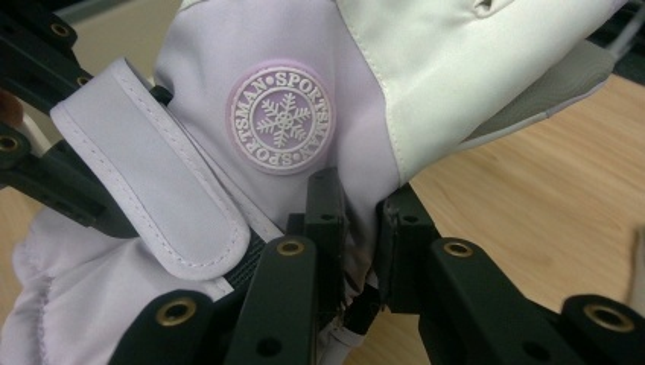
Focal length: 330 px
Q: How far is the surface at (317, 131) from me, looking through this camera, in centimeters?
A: approx. 8.1 cm
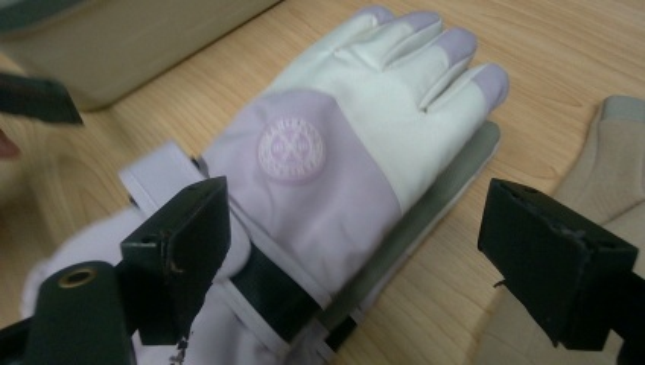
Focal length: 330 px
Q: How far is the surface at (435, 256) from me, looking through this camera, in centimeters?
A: approx. 18.1 cm
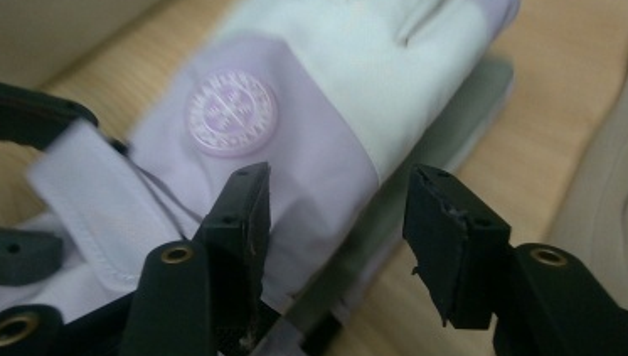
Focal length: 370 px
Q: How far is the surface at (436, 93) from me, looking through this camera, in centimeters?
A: approx. 11.8 cm
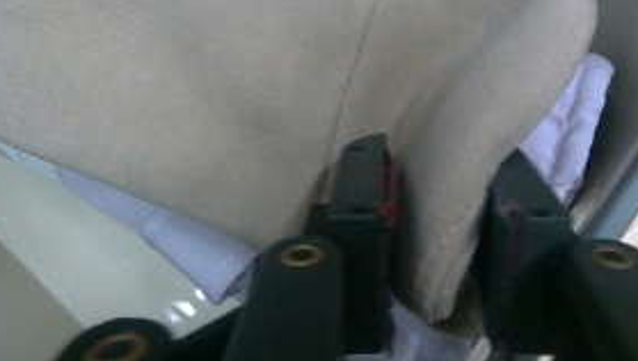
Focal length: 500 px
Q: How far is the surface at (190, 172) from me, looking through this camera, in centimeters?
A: approx. 12.0 cm
